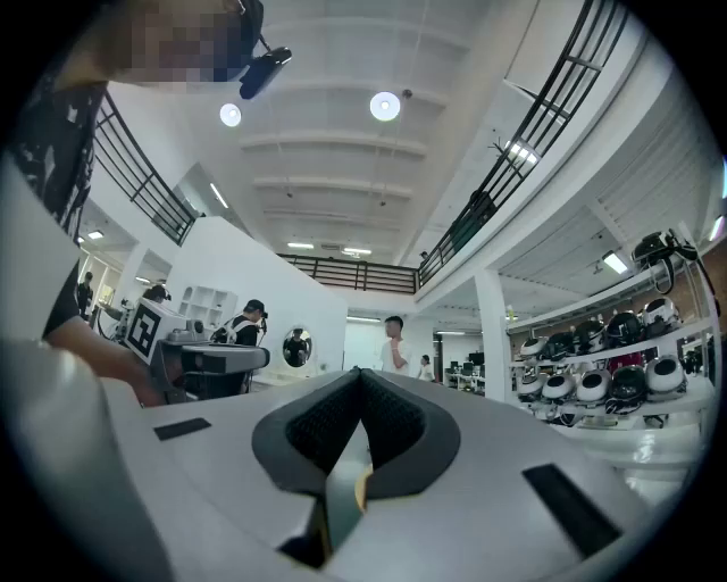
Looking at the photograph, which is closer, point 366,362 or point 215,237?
point 215,237

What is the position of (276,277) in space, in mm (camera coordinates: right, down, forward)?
(-1511, -141, 2774)

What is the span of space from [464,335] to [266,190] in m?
10.904

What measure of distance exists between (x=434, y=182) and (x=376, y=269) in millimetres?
3001

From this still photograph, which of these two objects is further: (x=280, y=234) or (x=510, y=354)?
(x=280, y=234)

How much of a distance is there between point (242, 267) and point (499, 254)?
13.231ft

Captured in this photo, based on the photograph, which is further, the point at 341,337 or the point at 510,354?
the point at 341,337

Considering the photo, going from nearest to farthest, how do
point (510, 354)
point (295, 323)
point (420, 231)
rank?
point (510, 354)
point (295, 323)
point (420, 231)

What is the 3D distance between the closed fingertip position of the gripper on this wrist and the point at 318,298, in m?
2.761

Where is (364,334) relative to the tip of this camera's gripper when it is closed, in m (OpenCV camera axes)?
(0.013, 1.508, 5.249)

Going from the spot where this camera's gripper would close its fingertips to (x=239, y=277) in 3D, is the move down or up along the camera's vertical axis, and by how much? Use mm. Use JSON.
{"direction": "up", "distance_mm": 199}

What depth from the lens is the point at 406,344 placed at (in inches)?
79.29

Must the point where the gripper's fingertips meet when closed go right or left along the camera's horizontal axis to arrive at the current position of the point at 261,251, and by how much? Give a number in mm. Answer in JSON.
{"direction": "left", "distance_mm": 1914}

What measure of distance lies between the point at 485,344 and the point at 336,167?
19.979 feet

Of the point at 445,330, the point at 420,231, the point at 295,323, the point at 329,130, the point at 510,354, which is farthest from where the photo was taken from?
the point at 445,330

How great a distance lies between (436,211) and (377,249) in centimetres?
338.3

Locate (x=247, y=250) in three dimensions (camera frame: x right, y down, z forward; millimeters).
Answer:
(-2239, -680, 2877)

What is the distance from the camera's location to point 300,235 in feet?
26.169

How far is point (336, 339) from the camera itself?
8.447 feet

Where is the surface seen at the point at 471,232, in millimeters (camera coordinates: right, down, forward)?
(1929, -957, 2686)

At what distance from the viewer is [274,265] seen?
2852 mm

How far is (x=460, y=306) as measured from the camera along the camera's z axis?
4586 mm

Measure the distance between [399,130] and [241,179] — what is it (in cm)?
535.7

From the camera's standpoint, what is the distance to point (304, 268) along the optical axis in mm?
4825

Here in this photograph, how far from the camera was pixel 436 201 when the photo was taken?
4.204 metres

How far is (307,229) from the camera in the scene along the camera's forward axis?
7567mm

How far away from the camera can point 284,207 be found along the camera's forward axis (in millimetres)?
6370
